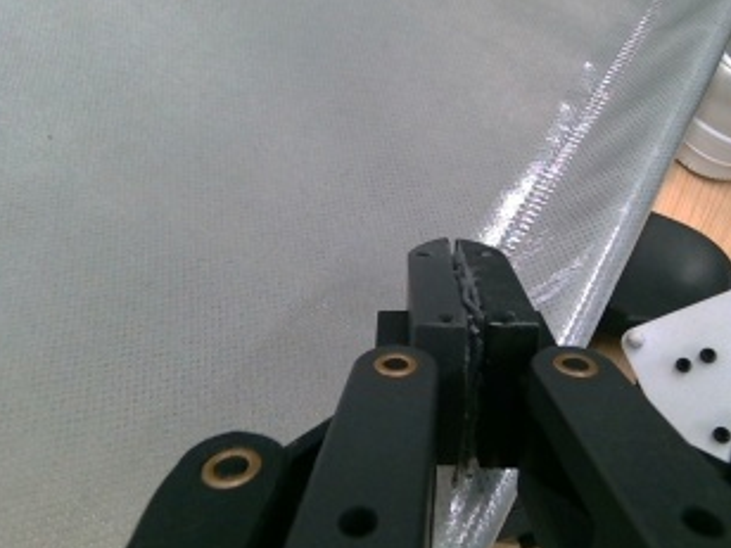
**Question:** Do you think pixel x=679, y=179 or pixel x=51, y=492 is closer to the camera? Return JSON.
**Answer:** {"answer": "pixel x=51, y=492"}

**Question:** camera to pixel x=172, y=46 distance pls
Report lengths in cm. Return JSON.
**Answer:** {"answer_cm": 15.4}

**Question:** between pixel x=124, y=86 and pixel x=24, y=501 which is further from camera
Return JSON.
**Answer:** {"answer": "pixel x=124, y=86"}

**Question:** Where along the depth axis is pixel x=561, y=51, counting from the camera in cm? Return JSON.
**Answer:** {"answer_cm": 16.0}

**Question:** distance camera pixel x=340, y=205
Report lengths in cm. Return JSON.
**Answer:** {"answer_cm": 14.1}

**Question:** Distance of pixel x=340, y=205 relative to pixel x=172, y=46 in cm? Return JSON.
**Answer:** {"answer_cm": 7.1}

